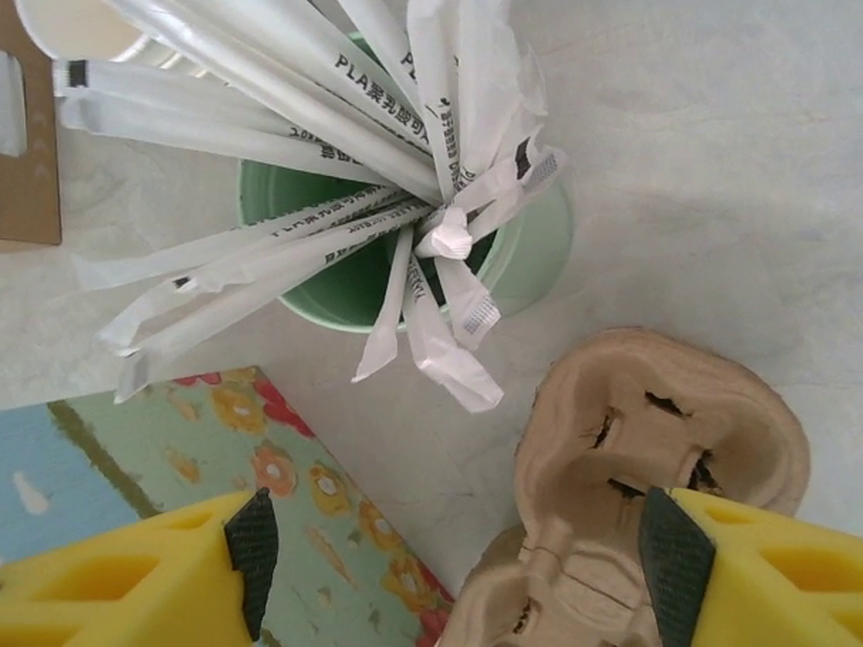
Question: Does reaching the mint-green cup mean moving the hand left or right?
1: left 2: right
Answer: 1

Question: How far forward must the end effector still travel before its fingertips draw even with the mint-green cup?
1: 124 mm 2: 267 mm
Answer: 1

